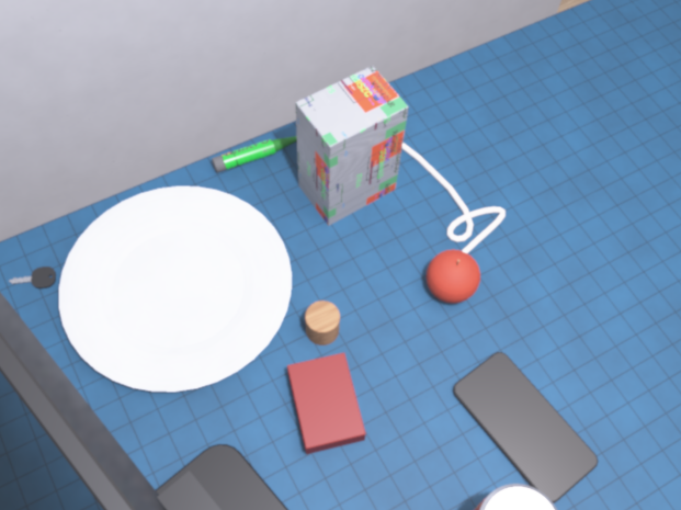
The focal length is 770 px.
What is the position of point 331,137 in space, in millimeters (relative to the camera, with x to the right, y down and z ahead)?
(-9, -118, 775)

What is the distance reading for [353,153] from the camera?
0.806 meters

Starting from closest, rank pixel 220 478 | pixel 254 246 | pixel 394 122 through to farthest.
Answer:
1. pixel 220 478
2. pixel 394 122
3. pixel 254 246

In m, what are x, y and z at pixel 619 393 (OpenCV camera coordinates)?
(0.302, 0.150, 0.817)

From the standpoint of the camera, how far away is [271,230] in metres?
0.884

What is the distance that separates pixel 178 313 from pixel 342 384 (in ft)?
0.658

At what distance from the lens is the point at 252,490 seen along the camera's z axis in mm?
751

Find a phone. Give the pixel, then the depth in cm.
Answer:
(525, 427), 78.9 cm

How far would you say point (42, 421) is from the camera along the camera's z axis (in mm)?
277

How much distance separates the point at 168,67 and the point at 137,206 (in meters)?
0.475

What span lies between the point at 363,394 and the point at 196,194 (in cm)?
30.6

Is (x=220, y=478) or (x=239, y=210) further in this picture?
(x=239, y=210)

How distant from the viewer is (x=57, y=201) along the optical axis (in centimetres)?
142.8

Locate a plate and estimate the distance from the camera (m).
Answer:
[174,289], 0.859 m

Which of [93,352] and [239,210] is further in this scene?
[239,210]

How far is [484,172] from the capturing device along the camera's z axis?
3.114 ft

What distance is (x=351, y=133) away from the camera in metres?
0.778

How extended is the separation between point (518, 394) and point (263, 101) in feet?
2.890

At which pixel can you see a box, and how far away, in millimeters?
(326, 403), 779 millimeters

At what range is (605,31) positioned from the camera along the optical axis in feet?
3.505
